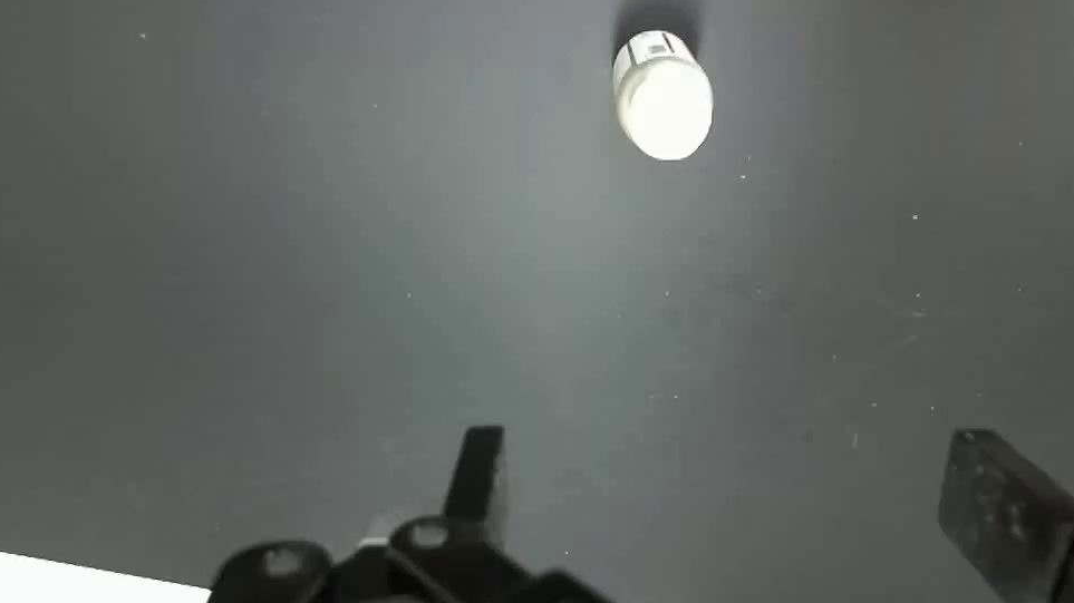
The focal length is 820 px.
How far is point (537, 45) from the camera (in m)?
0.49
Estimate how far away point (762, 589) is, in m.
0.73
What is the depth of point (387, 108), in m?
0.51
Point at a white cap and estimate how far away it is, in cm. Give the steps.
Pixel: (659, 79)
Edges: (615, 95), (712, 95)
Size in pixels = 712 - 615 = 97 px
Actual size ≈ 5.0 cm
Depth = focal length * actual size / size in pixels = 820 * 5.0 / 97 = 42.3 cm
